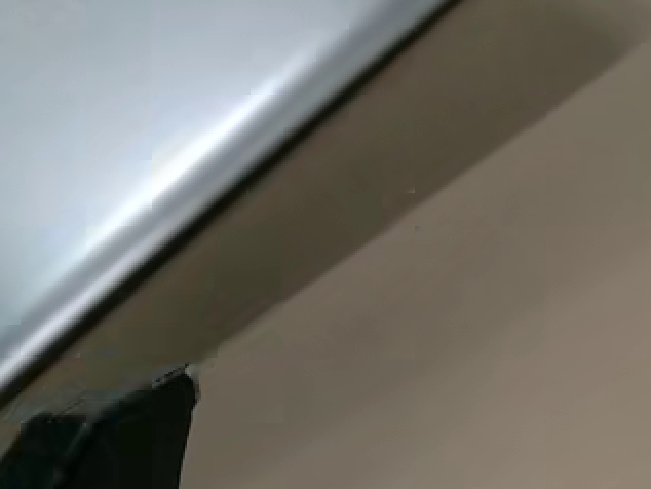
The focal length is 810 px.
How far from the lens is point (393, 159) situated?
318 mm

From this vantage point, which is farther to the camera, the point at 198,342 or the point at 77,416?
the point at 198,342

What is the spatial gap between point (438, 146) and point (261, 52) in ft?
0.291

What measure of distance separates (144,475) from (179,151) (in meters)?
0.174

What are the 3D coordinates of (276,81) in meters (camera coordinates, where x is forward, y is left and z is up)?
(0.254, 0.014, 0.049)

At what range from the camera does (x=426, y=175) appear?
12.14 inches

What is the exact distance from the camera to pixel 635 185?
282 mm

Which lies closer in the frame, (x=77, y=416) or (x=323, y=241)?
(x=77, y=416)

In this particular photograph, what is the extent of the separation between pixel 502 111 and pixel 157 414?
0.252 m

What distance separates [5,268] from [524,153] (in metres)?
0.181

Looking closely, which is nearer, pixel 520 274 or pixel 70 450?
pixel 70 450

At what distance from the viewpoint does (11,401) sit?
0.248 metres

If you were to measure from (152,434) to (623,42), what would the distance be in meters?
0.291

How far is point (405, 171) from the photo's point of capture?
1.024ft

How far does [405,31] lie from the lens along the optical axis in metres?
0.262

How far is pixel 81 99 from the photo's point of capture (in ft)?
0.856

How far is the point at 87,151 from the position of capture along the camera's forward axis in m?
0.255

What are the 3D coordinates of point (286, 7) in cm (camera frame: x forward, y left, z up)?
(26.0, 1.1, 7.3)

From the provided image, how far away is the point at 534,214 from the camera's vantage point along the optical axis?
28.4cm

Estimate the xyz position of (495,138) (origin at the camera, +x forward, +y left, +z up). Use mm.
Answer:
(309, -65, 40)

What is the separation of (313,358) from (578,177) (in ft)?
0.380
